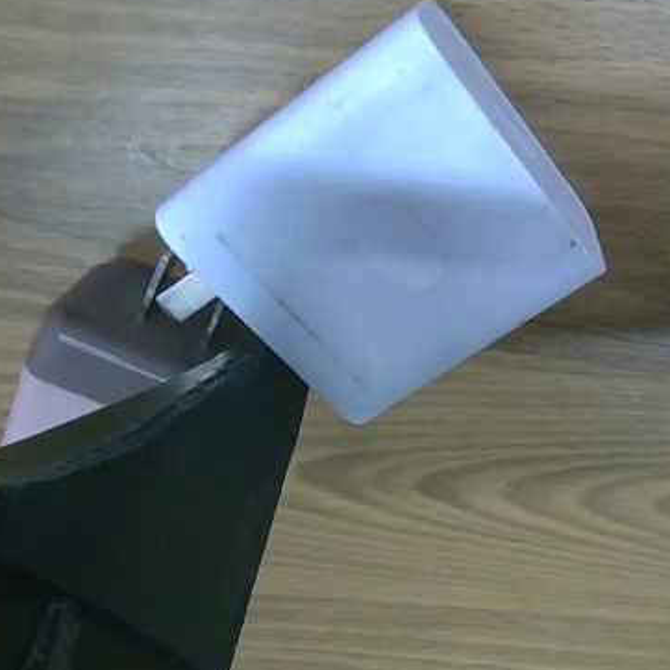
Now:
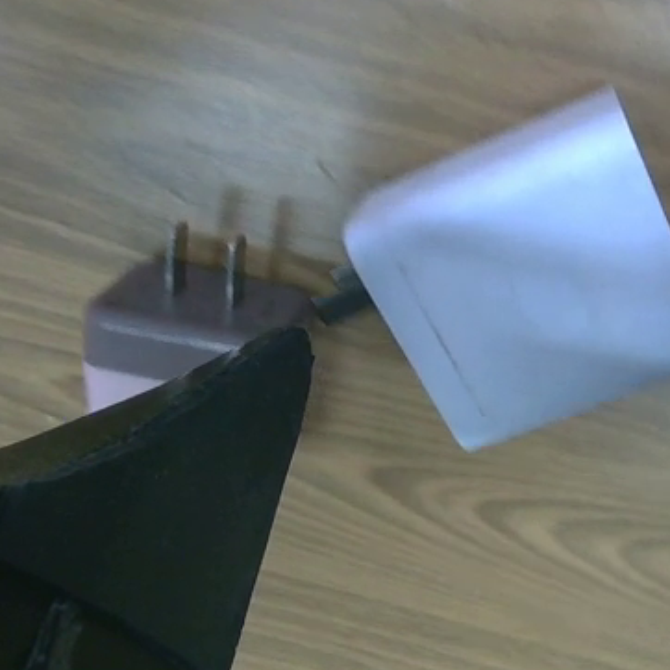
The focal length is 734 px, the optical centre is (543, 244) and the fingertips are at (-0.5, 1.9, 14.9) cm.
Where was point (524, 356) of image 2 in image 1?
[385, 311]
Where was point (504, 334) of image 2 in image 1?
[355, 291]
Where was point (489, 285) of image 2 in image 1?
[322, 240]
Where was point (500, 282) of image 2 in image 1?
[331, 234]
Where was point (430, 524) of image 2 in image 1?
[377, 511]
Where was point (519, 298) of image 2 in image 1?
[357, 248]
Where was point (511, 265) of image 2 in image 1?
[340, 213]
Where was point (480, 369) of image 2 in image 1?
[341, 334]
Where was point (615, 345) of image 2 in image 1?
[483, 281]
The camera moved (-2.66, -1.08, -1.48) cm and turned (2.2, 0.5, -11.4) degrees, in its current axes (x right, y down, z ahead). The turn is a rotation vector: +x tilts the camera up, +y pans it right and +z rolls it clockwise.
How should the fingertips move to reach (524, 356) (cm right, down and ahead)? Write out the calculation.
In image 1: (385, 311)
Lens distortion: small
With the camera's turn undone = (385, 311) rotated by (-2.2, -0.5, 11.4) degrees = (365, 306)
Parallax in x = 365 − 524 = -159 px
Pixels from centre = 365 − 543 = -178 px
Depth = (focal length × move right − pixels from centre × move ahead) / parallax = (734 × (-2.66) − (-178) × (-1.48)) / (-159) = (-1952.44 − 263.44) / (-159) = -2215.88 / (-159) = 13.9 cm
Right of the camera = (x − centre x) × depth / focal length = (524 − 543) × 13.9 / 734 = -0.4 cm
Down from the camera = (y − centre y) × depth / focal length = (356 − 244) × 13.9 / 734 = 2.1 cm
From the fingertips = (right, down, depth) − fingertips = (-0.4, 2.1, 13.9) − (-0.5, 1.9, 14.9) = (0.1, 0.2, -1.0) cm
Would the fingertips close on that exact spot? yes
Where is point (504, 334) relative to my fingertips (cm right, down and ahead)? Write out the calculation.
In image 1: (355, 291)
Lens distortion: small
With the camera's turn undone = (355, 291) rotated by (-2.2, -0.5, 11.4) degrees = (339, 280)
Parallax in x = 339 − 504 = -165 px
Pixels from centre = 339 − 543 = -204 px
Depth = (focal length × move right − pixels from centre × move ahead) / parallax = (734 × (-2.66) − (-204) × (-1.48)) / (-165) = (-1952.44 − 301.92) / (-165) = -2254.36 / (-165) = 13.7 cm
Right of the camera = (x − centre x) × depth / focal length = (504 − 543) × 13.7 / 734 = -0.7 cm
Down from the camera = (y − centre y) × depth / focal length = (334 − 244) × 13.7 / 734 = 1.7 cm
From the fingertips = (right, down, depth) − fingertips = (-0.7, 1.7, 13.7) − (-0.5, 1.9, 14.9) = (-0.2, -0.2, -1.2) cm
Would the fingertips close on that exact spot? maybe
